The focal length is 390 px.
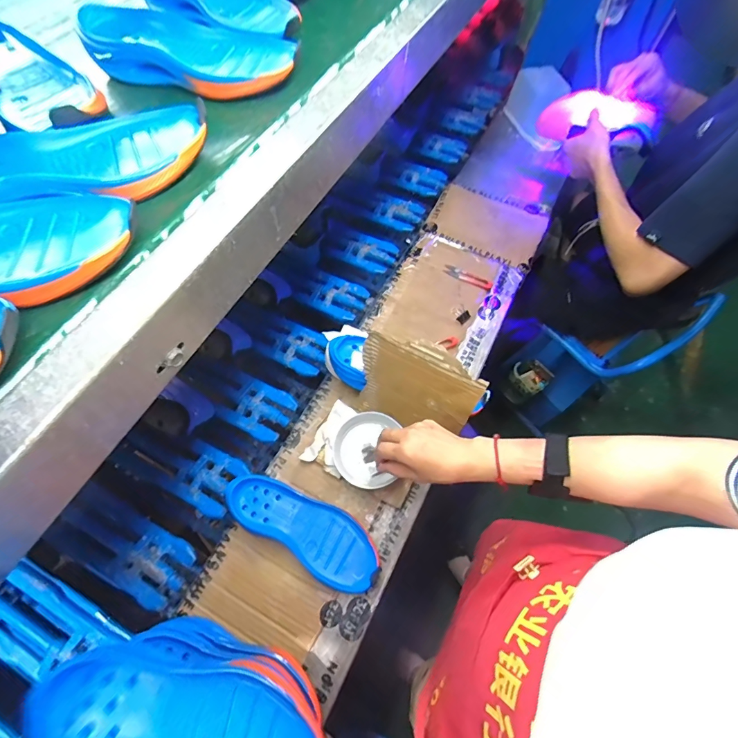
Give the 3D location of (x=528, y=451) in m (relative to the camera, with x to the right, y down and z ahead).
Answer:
(0.178, 0.091, 0.432)

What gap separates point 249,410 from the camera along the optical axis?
68.7 cm

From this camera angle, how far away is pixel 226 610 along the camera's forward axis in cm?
52.6

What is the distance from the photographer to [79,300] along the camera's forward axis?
11.37 inches

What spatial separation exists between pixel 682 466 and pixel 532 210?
0.715 m

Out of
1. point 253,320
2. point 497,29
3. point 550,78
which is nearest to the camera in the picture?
point 253,320

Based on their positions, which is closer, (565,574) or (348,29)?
(565,574)

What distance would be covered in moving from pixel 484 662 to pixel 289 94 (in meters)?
0.614

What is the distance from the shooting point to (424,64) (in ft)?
1.903

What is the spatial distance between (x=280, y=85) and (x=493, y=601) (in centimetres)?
61.2

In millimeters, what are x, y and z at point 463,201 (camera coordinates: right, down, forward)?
(211, -375, 867)

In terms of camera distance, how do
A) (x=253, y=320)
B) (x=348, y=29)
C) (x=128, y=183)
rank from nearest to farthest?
(x=128, y=183), (x=348, y=29), (x=253, y=320)

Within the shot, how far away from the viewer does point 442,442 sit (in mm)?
465

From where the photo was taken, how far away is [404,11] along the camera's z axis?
51.5 cm

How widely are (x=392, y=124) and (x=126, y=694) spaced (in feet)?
3.699

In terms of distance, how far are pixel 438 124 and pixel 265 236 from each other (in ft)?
3.218

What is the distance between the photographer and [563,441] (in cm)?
41.7

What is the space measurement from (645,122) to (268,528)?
3.153 feet

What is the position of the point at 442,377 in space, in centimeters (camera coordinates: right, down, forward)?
(9.9, 1.2, 52.1)

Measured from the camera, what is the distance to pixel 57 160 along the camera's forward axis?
33.4 centimetres

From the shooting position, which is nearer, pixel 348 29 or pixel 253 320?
pixel 348 29

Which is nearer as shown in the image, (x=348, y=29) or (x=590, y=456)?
(x=590, y=456)

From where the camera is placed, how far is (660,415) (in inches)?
57.67
